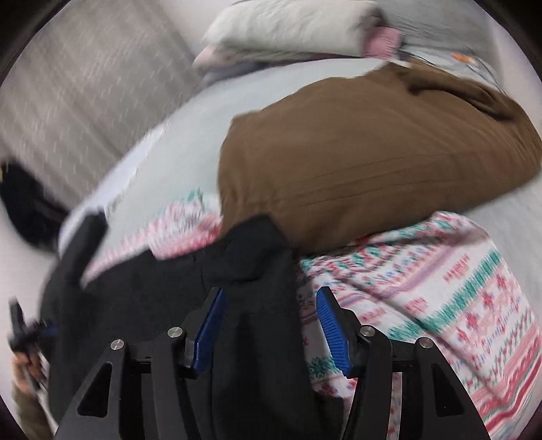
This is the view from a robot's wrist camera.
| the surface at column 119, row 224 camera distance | 46 cm. |
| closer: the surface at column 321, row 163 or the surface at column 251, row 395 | The surface at column 251, row 395. |
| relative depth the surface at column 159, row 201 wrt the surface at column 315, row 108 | 13 cm. |
